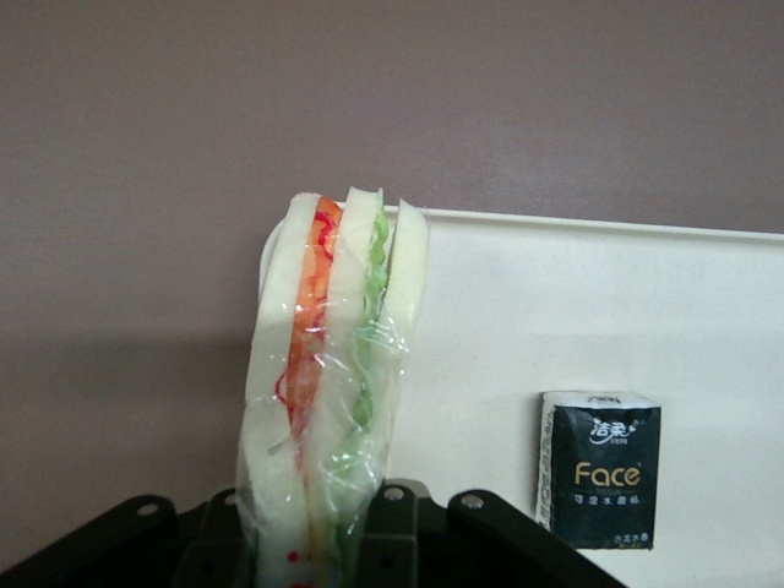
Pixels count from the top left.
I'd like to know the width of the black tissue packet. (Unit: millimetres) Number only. 60
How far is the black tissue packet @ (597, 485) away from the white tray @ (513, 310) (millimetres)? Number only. 101
